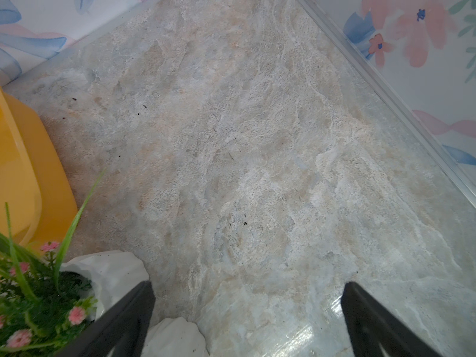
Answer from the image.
what's the forward distance to the white pot near (114, 270) from the fingertips along the approach axis
9.8 centimeters

how far is the pink potted gypsophila away from the gripper tips
18.2 centimeters

The white pot near (114, 270), relative to the gripper: left side or right side?
left

